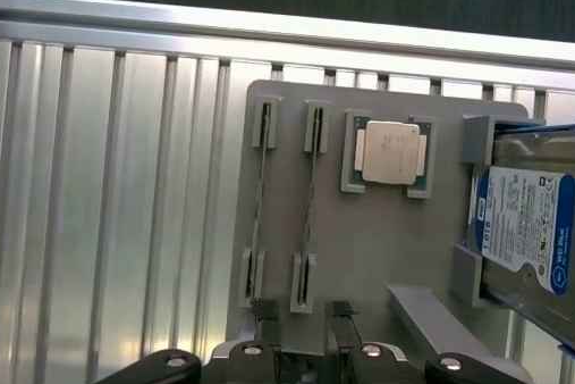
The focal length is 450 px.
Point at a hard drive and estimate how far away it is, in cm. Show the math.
Location: (557, 216)
Opposite edges: (556, 131), (556, 337)
Span in the image = 337 - 131 = 206 px
True span ≈ 10.2 cm
Distance from the camera = focal length × true span / span in the image = 450 × 10.2 / 206 = 22.3 cm
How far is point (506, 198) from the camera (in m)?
0.269
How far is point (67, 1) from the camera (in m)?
0.335
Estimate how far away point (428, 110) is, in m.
0.328
